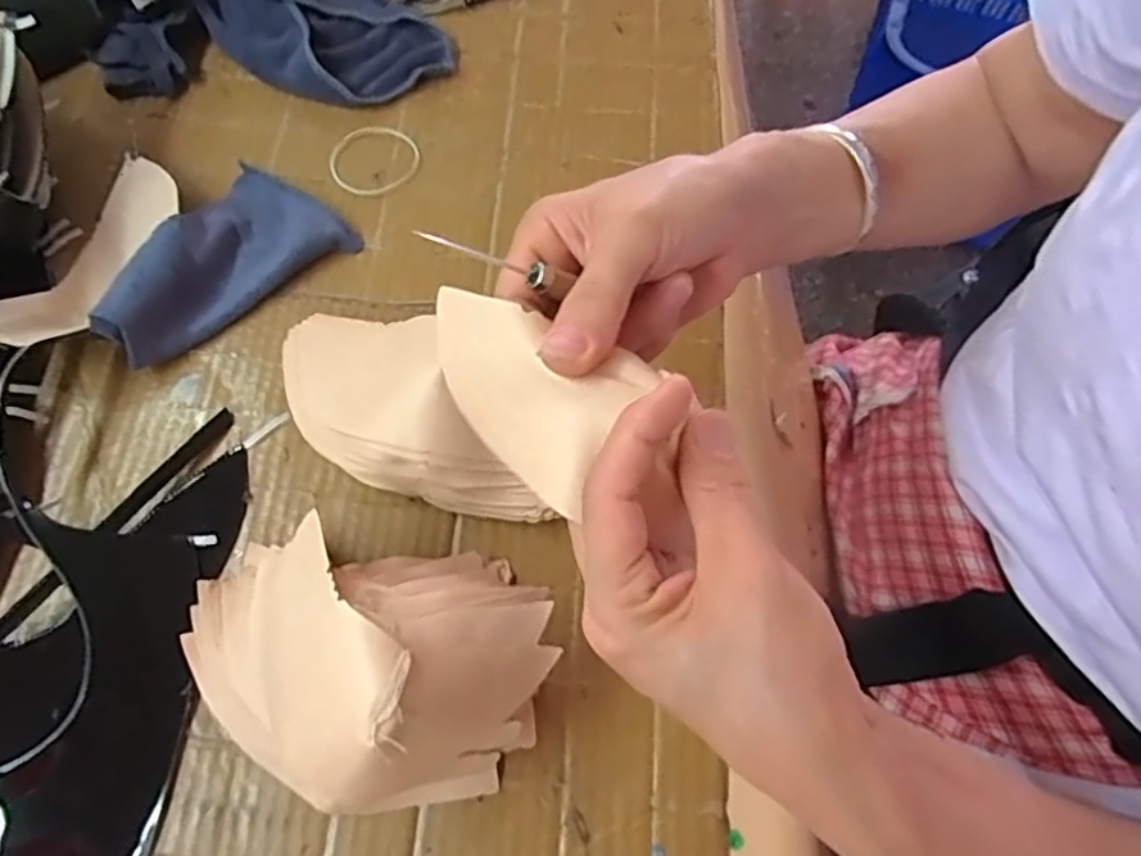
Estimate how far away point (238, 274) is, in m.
0.406
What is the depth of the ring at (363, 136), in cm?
46.8
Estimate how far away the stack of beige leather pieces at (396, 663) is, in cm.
30.7
